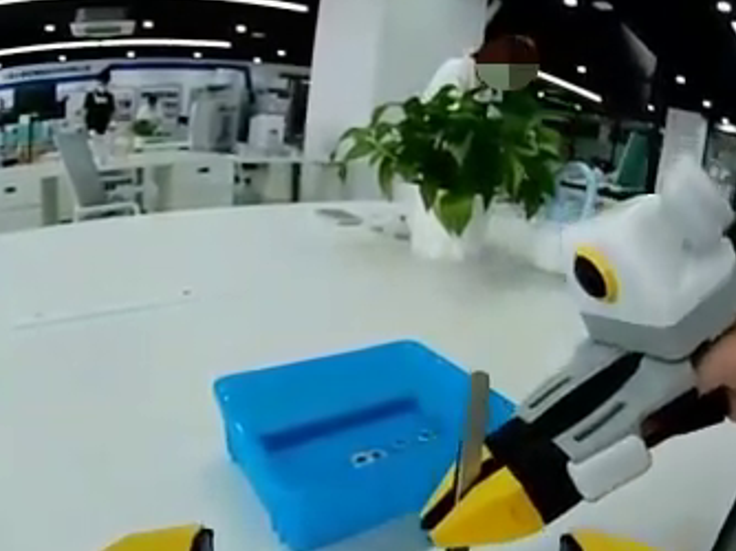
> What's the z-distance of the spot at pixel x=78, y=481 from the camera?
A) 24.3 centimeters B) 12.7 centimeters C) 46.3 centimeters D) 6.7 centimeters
A
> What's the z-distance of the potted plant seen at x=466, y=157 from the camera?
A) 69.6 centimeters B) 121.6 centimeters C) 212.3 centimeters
A
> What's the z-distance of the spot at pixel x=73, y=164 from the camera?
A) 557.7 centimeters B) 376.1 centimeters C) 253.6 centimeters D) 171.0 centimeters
D
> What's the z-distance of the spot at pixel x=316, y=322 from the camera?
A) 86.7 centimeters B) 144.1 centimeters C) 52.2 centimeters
C
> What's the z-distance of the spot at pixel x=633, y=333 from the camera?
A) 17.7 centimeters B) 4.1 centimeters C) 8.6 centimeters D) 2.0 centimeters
A
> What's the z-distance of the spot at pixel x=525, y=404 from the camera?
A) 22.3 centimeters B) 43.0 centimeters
A
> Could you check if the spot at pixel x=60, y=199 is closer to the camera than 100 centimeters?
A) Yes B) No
B
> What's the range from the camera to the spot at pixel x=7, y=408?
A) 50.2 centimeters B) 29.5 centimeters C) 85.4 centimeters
B
